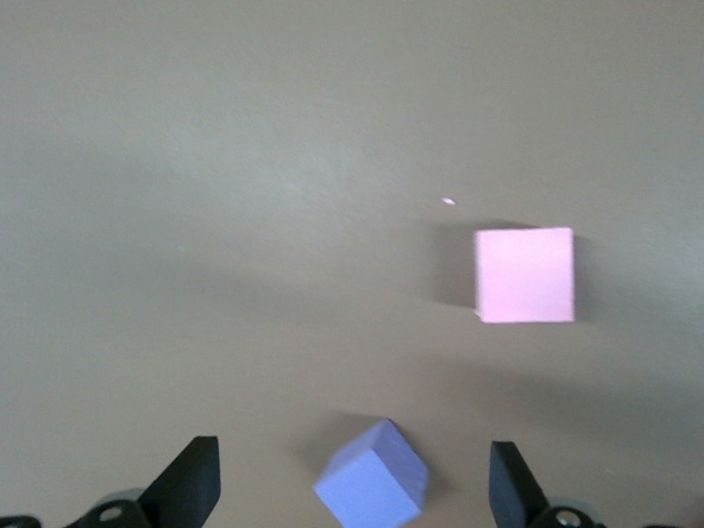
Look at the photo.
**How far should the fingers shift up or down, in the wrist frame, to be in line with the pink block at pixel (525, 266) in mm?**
up by 65 mm

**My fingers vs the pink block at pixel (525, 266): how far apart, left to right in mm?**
right by 103 mm

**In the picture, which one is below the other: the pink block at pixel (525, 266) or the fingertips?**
the fingertips

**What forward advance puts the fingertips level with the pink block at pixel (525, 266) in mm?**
146 mm

